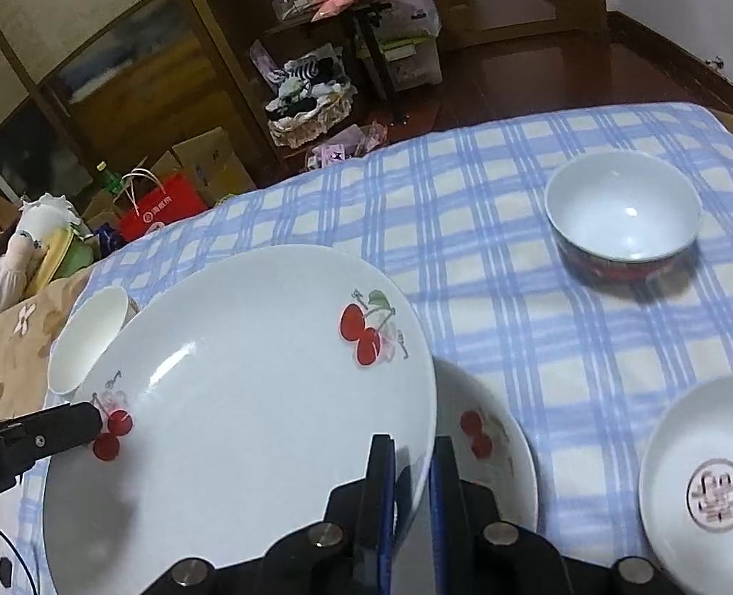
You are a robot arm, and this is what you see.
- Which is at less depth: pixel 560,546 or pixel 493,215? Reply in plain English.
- Pixel 560,546 sits closer.
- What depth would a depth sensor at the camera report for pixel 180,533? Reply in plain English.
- Approximately 15.3 cm.
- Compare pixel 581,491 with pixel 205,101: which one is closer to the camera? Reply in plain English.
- Pixel 581,491 sits closer.
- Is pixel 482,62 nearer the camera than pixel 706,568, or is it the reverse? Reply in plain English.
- I'd say pixel 706,568.
